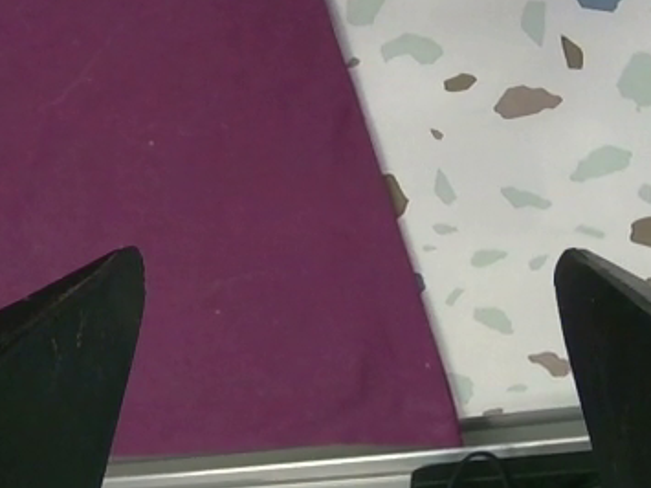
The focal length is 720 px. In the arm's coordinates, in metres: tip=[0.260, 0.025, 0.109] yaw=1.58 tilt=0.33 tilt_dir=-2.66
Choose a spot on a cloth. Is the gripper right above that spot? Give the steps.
Cloth: at (50, 46)
Going straight down, the gripper lands at: (401, 57)
Gap right in the image ≈ -0.121 m
Gap up in the image ≈ -0.002 m
Image right, in the arm's axes = (cos(yaw), sin(yaw)) = (cos(1.58), sin(1.58)) = (-0.009, 1.000)
Image up, in the arm's axes = (-sin(yaw), cos(yaw)) = (-1.000, -0.009)
Move = gap right × image right + gap up × image up = -0.121 × (-0.009, 1.000) + (-0.002) × (-1.000, -0.009) = (0.003, -0.121) m
Target = tip + move = (0.260, 0.025) + (0.003, -0.121) = (0.263, -0.096) m
Length of the move = √(0.003² + (-0.121)²) = 0.121 m
Lined up (within 0.02 m)? 0.121 ≥ 0.02, so no
